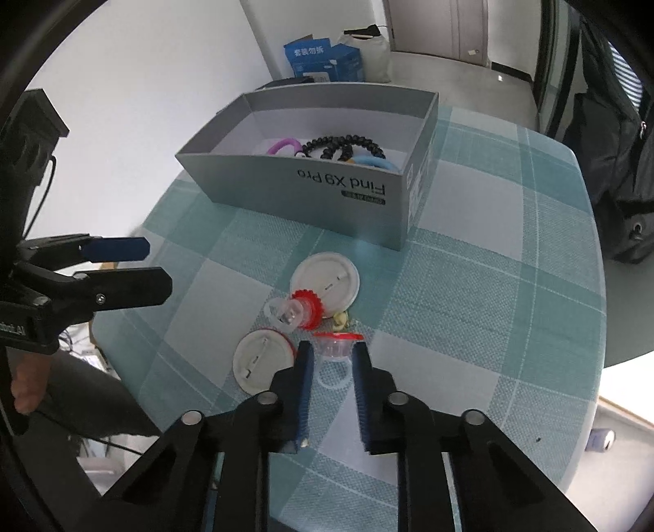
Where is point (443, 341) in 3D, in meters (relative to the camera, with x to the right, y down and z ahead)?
(0.058, 0.030, 0.122)

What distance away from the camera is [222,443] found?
62mm

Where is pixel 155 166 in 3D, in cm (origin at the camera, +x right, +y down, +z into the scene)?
(-65.7, -43.4, 68.4)

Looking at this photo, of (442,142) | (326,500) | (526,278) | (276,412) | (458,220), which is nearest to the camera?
(276,412)

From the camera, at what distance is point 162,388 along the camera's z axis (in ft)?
0.473

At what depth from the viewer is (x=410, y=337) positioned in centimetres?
12.8

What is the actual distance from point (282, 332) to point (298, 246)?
0.059 metres

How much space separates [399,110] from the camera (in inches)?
5.82

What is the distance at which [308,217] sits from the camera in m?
0.163

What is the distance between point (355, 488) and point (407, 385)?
0.205ft

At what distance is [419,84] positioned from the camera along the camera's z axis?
3.439 ft

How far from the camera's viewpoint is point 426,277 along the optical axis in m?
0.139

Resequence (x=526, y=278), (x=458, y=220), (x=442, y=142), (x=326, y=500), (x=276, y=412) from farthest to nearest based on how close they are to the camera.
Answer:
(x=442, y=142)
(x=458, y=220)
(x=526, y=278)
(x=326, y=500)
(x=276, y=412)

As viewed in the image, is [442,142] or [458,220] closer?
[458,220]

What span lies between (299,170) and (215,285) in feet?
0.338

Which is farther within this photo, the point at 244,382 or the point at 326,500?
the point at 244,382

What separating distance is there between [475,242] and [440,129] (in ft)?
0.432

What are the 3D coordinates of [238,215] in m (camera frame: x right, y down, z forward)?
(-0.079, -0.057, 0.194)

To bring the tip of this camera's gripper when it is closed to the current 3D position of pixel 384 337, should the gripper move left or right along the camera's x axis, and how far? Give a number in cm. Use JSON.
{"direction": "right", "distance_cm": 2.6}

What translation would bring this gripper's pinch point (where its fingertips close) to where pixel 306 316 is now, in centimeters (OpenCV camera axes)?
(-1.5, -1.9, 0.1)

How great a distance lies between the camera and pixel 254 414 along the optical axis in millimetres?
68

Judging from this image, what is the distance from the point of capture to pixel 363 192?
0.115 metres

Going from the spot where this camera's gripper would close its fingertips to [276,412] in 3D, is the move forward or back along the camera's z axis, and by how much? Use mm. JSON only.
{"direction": "back", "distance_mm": 57}

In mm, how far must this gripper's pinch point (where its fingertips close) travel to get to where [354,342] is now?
14

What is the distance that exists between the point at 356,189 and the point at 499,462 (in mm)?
124

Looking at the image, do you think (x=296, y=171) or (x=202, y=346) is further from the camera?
(x=202, y=346)

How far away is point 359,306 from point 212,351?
0.100 metres
